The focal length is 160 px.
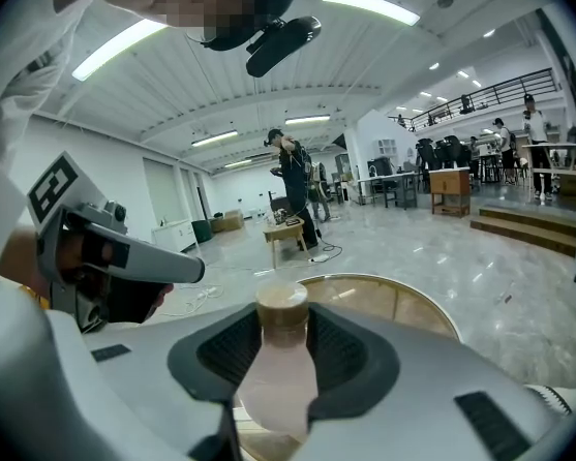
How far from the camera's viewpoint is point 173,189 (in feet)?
12.601

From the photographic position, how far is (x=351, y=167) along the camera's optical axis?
4.632 m

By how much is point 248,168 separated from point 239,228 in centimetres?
199.3

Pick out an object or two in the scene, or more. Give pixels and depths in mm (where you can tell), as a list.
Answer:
- white ribbed ceiling [266, 90]: 2257 mm
- railed mezzanine [505, 94]

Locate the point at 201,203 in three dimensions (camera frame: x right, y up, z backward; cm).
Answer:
(-299.9, 92.9, -491.8)

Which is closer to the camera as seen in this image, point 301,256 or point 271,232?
point 271,232

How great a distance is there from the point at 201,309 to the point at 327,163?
5066 mm

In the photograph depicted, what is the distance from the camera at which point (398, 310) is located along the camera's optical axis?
1.388 ft

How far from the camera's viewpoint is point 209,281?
1712 millimetres

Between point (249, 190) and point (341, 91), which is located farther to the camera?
point (249, 190)

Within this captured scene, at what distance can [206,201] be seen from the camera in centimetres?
499.3

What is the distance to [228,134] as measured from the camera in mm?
3127

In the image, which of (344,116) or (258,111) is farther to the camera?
(344,116)

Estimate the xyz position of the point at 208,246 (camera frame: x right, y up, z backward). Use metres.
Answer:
(-1.937, -0.402, -3.554)

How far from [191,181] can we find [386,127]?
21.575 feet

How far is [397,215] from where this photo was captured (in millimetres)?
2621

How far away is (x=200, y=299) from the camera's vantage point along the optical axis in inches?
53.51

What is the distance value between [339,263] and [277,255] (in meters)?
0.877
